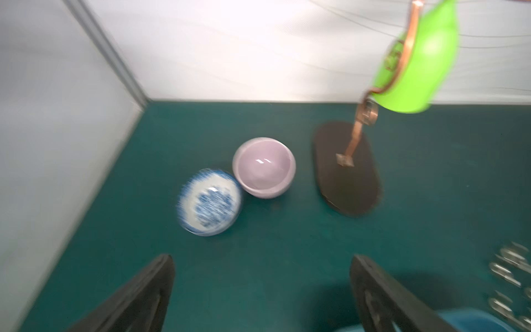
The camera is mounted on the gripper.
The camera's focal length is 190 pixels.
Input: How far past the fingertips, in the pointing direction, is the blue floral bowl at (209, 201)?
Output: 237 millimetres.
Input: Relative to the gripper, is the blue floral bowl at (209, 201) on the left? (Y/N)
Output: Y.
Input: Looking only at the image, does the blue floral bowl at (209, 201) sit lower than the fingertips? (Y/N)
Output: N.
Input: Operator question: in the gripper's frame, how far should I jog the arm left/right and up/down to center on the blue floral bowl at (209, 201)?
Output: Left by 109 millimetres, down by 146 millimetres.
